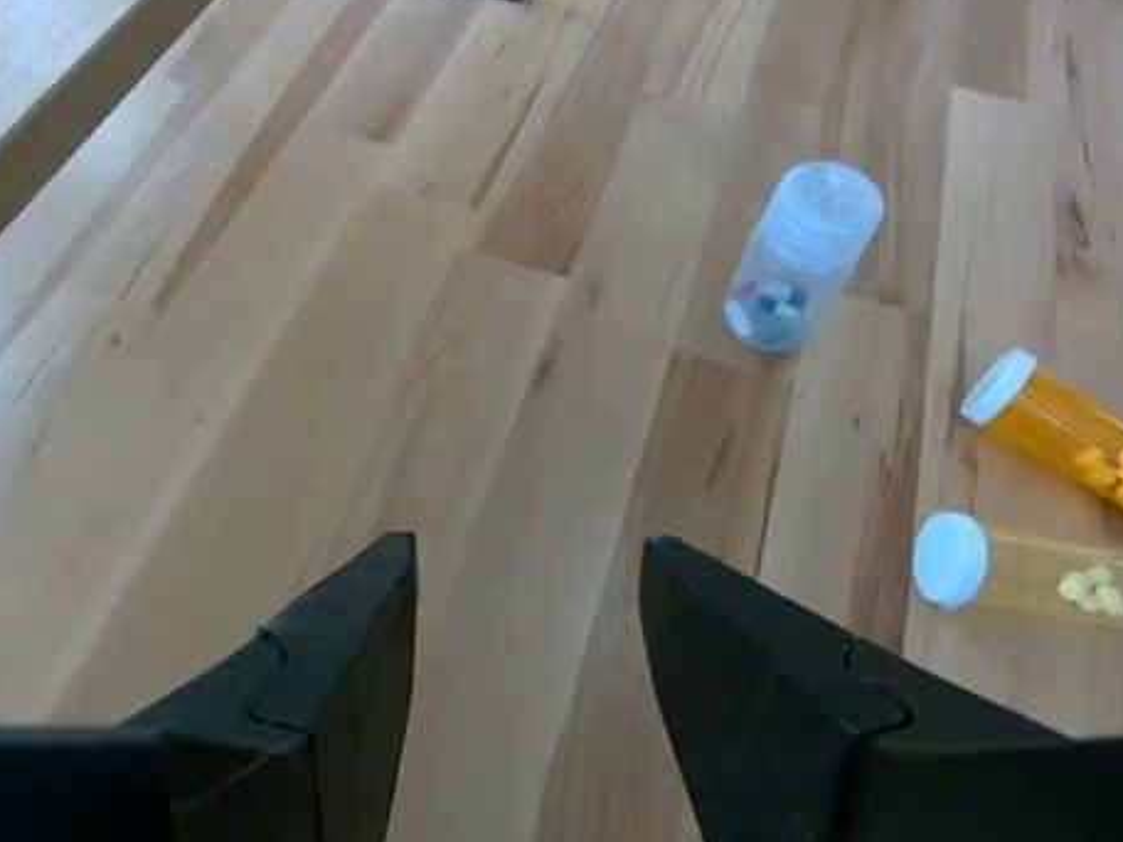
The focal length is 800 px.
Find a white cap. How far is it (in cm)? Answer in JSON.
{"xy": [949, 542], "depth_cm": 23.0}
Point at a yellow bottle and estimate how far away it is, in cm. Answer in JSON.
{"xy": [1033, 412], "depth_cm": 25.3}
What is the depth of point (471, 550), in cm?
24.8
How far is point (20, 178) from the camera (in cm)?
13.2
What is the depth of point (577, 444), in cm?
26.6
